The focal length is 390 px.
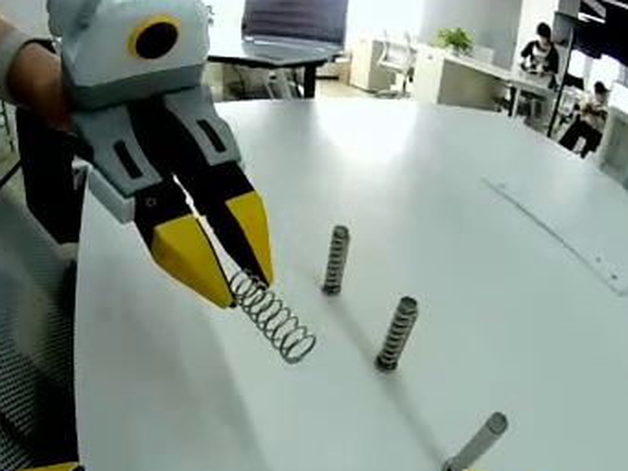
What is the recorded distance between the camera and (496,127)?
0.959m

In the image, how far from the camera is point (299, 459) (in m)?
0.194

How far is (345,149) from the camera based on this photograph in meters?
0.611

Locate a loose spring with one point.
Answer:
[277,315]

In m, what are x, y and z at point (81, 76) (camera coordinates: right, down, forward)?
(-0.107, -0.082, 0.154)

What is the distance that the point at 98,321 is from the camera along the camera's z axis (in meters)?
0.259

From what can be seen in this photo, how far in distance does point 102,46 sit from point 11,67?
0.118 m

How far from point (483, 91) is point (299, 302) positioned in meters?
3.937

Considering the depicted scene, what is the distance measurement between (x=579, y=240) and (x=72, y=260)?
645 mm

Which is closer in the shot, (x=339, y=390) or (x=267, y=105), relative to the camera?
(x=339, y=390)

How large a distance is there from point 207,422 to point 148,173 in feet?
0.480

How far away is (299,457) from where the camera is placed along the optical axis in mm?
196

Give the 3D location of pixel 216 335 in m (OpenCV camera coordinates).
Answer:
(-0.069, 0.071, 0.265)

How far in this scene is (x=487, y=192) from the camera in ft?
1.817

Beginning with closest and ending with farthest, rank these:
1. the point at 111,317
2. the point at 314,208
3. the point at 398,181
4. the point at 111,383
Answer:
the point at 111,383, the point at 111,317, the point at 314,208, the point at 398,181

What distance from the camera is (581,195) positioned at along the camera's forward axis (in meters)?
0.647

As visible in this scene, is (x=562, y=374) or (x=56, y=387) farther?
(x=562, y=374)

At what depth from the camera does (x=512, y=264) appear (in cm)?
39.6
